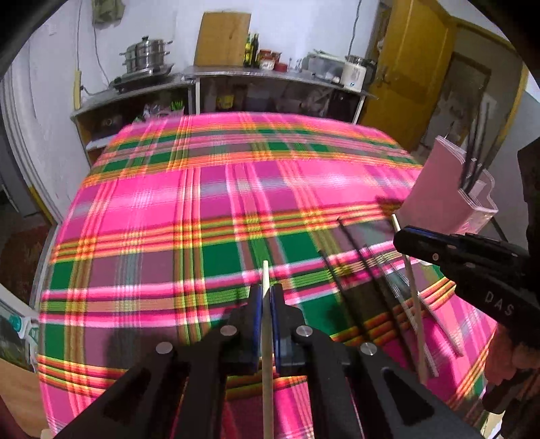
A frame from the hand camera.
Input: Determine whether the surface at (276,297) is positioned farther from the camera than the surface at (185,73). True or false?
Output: false
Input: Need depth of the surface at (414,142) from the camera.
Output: approximately 152.2 cm
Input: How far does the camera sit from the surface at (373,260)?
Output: approximately 21.2 cm
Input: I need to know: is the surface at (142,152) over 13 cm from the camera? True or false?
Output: true
